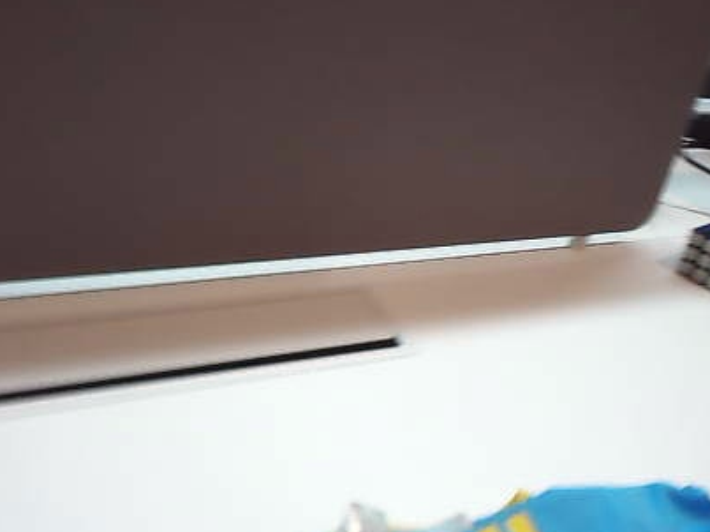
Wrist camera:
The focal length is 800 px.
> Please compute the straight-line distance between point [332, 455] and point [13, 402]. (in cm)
~23.4 cm.
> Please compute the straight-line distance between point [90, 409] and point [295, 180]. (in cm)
~27.7 cm.
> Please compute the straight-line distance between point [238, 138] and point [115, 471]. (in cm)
~29.9 cm.
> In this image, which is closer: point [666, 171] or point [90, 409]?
Point [90, 409].
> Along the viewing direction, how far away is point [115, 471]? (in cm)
~54.5 cm.
